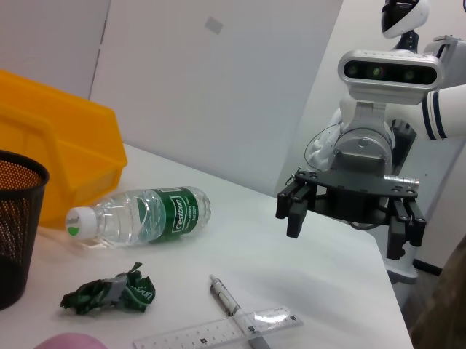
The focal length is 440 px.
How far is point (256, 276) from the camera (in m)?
0.52
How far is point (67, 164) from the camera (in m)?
0.57
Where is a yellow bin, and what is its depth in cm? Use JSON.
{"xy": [50, 145], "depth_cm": 43.4}
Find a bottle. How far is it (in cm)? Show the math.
Pixel: (143, 215)
Edges: (135, 190), (141, 244)
Apparent span = √((141 − 135)² + (244 − 190)²) = 54 px
Real span ≈ 6.2 cm
Depth = focal length × real span / apparent span = 440 × 6.2 / 54 = 50.5 cm
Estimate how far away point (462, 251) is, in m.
1.81
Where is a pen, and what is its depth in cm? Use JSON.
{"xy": [224, 295], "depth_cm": 44.4}
